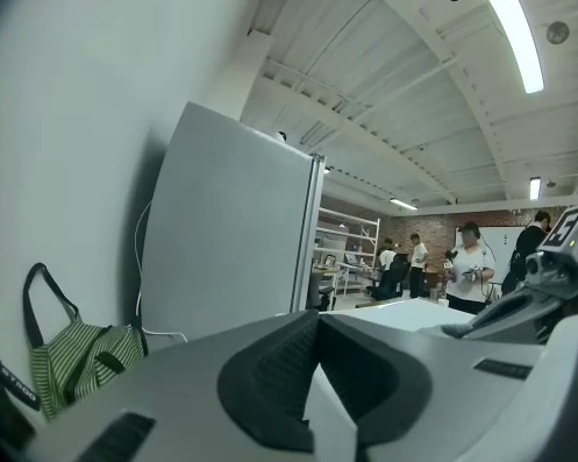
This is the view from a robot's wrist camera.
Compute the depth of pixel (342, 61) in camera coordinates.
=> 174.2 cm
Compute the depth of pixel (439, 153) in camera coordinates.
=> 294.3 cm
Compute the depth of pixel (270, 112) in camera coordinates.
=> 331.1 cm
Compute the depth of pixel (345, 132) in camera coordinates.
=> 301.3 cm
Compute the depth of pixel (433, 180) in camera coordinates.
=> 415.6 cm
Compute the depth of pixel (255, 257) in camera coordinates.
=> 83.4 cm
